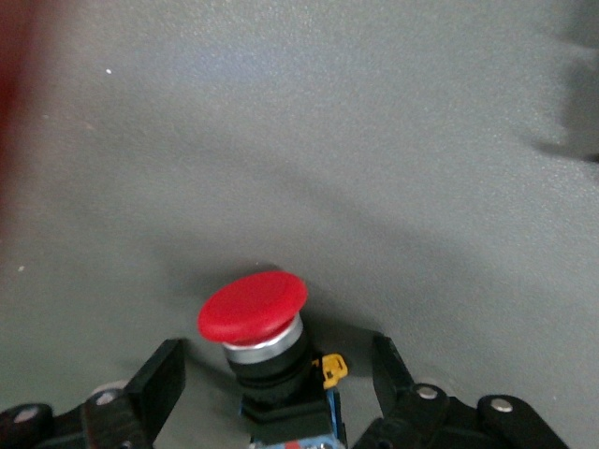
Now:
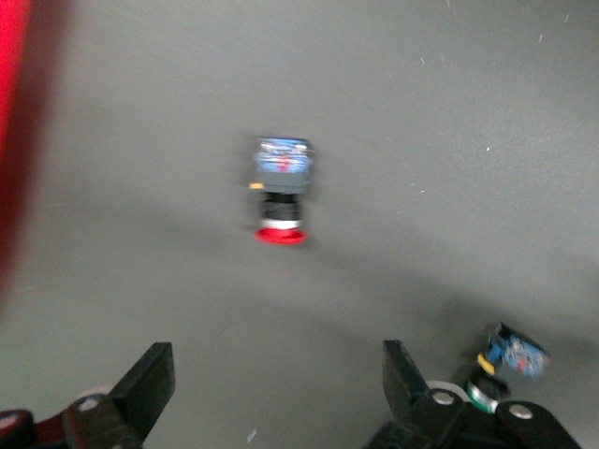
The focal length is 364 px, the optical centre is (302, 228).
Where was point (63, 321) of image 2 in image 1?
[100, 337]
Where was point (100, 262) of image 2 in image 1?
[198, 211]
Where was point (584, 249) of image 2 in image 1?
out of view
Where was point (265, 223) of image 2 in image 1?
out of view
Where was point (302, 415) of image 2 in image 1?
out of view
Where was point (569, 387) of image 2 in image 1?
out of view
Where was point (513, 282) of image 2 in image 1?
out of view
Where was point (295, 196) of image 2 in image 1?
out of view
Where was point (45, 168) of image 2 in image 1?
out of view
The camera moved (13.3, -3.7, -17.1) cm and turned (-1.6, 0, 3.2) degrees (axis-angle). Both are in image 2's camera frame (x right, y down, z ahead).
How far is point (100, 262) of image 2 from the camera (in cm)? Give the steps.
Match in image 1: (198, 211)
Lens distortion: small
With the camera's turn undone = (198, 211) rotated by (1.6, 0, -3.2) degrees = (197, 207)
Disparity in x = 197 − 100 = 97 px
Pixels from centre = 197 − 302 = -105 px
Depth = (focal length × move right − pixels from centre × move ahead) ÷ disparity = (364 × 13.3 − (-105) × (-17.1)) ÷ 97 = (4841.2 − 1795.5) ÷ 97 = 3045.7 ÷ 97 = 31.4 cm
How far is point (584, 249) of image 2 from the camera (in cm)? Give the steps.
Match in image 1: out of view, so can't triangulate
Depth ≈ 29.8 cm
